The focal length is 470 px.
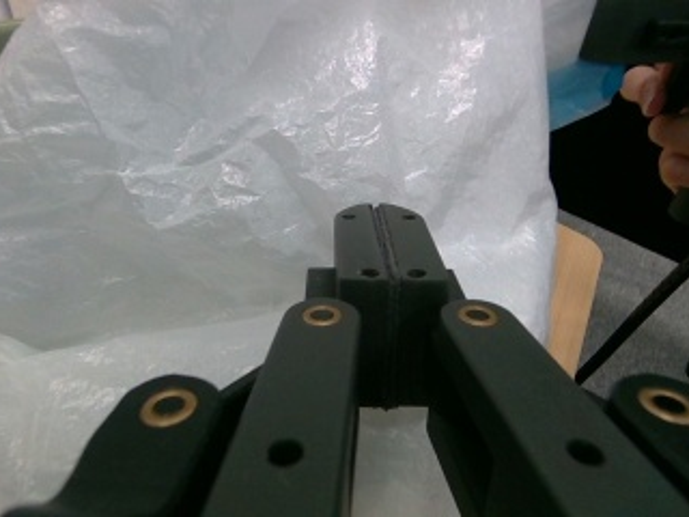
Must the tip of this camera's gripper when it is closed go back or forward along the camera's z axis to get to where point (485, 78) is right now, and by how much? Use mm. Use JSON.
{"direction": "forward", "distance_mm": 49}

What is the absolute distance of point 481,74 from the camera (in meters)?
0.156

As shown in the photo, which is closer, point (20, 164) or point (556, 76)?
point (20, 164)

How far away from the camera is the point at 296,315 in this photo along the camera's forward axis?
0.252 feet

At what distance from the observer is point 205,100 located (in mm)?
131

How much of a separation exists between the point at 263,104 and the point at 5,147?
65 mm

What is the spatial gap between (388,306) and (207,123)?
7.8 cm

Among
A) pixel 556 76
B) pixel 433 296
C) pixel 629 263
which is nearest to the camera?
pixel 433 296

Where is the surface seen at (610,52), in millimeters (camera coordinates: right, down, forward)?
(97, -75, 168)

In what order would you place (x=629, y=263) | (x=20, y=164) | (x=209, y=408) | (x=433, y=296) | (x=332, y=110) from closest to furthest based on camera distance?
(x=209, y=408) < (x=433, y=296) < (x=20, y=164) < (x=332, y=110) < (x=629, y=263)

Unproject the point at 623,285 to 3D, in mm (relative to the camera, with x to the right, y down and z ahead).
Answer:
(883, 86, 1467)

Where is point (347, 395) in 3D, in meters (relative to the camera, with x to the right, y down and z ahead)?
(0.000, 0.017, 0.059)

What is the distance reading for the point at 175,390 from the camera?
61 millimetres

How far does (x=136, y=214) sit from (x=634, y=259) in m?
1.780

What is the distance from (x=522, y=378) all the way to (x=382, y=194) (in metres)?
0.082

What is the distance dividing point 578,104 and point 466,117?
69mm

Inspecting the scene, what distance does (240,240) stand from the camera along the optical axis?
12.5cm

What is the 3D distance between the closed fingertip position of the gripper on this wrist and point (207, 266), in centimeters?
4.6

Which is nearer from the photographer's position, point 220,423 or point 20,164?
point 220,423

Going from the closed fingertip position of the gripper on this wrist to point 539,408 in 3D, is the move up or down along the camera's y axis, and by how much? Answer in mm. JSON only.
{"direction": "down", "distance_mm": 23}

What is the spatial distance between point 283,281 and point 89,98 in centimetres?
6.8

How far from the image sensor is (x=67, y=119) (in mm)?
117

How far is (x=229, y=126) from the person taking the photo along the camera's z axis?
0.423 ft

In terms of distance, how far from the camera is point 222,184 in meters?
0.124

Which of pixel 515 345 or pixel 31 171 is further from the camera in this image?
pixel 31 171

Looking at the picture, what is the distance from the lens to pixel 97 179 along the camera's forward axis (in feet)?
0.388

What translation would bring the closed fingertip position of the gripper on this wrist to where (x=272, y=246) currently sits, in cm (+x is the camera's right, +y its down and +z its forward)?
(-2.5, 0.1, 1.9)
